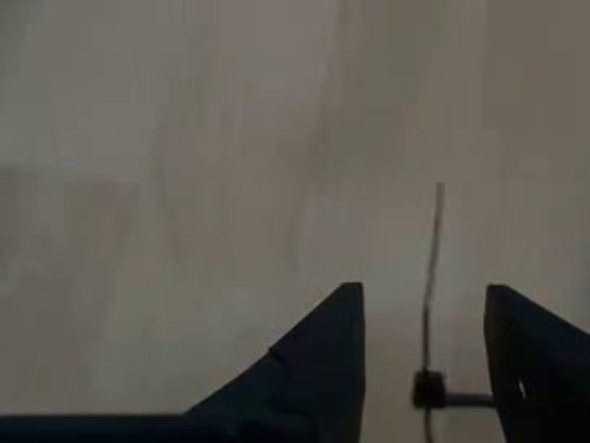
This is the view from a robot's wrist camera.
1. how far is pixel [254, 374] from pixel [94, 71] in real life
11.8cm
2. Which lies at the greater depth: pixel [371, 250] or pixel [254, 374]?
pixel [371, 250]
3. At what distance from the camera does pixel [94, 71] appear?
15.7cm
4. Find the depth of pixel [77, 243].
14.6cm
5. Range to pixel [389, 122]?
14.6cm
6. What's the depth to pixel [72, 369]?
14.0cm
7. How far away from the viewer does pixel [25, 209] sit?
15.0cm
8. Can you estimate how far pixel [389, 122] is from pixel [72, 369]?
10.3cm
